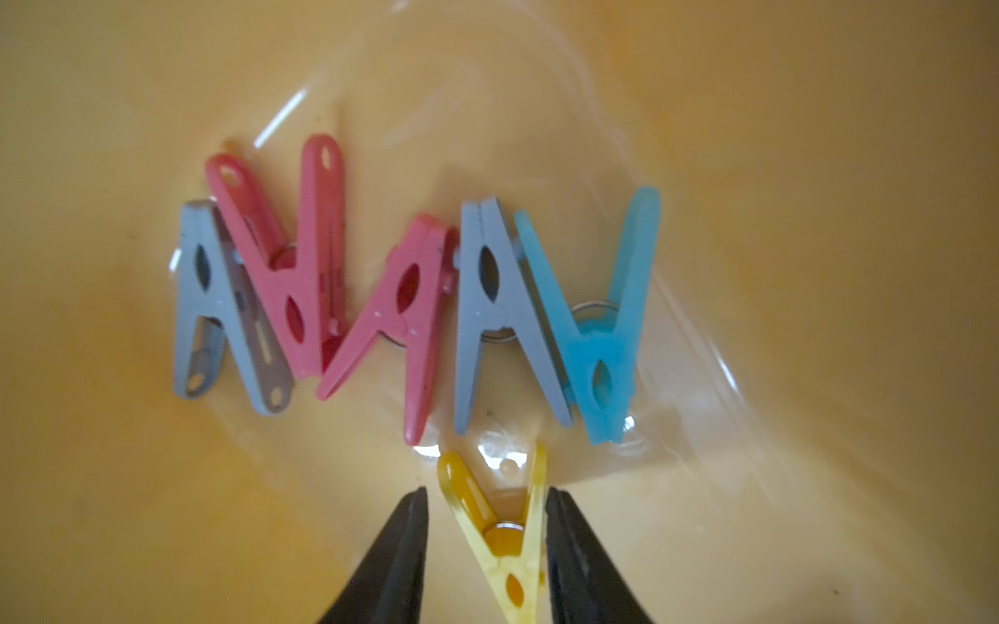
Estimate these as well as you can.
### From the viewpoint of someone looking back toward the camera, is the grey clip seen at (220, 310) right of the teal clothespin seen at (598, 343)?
yes

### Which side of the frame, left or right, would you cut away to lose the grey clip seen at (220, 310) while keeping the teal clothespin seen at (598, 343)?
left

